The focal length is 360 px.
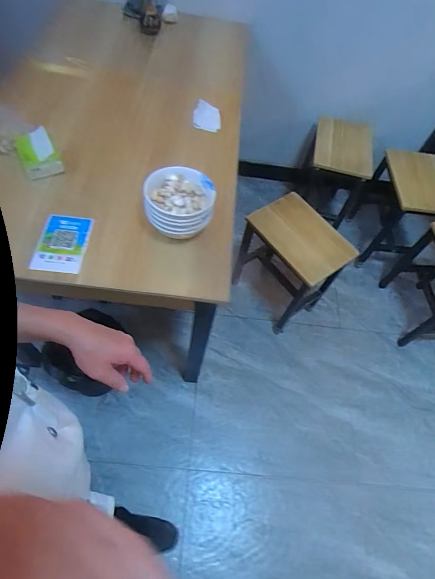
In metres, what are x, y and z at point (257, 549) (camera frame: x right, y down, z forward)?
(0.126, 0.822, 1.139)

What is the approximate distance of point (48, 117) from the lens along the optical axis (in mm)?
1540

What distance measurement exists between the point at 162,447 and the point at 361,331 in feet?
3.057

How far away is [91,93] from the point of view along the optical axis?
1442mm

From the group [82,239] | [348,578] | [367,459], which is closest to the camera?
[82,239]

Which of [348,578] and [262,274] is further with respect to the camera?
[262,274]

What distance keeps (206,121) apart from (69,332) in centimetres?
78.3

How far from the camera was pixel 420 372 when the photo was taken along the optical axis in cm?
147.8

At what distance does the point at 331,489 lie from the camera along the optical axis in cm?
122.9

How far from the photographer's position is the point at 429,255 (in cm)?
157.4

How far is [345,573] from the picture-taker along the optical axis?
1120mm

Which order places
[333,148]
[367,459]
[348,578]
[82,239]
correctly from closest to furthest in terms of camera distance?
[82,239] < [348,578] < [367,459] < [333,148]

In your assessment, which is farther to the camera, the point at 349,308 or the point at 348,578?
the point at 349,308

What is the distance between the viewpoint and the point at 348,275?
1.632m

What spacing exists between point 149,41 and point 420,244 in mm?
1278

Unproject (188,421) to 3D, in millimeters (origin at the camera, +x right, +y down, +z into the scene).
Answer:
(-104, 479, 1304)

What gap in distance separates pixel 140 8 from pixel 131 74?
0.656ft

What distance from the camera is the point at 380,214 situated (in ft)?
5.641

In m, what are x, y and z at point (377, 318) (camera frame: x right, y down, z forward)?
(0.699, 0.128, 1.576)

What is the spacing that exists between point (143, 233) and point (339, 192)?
134.5 cm

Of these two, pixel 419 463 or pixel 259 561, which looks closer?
pixel 259 561

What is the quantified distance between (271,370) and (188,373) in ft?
1.064

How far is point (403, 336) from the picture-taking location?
154.4cm
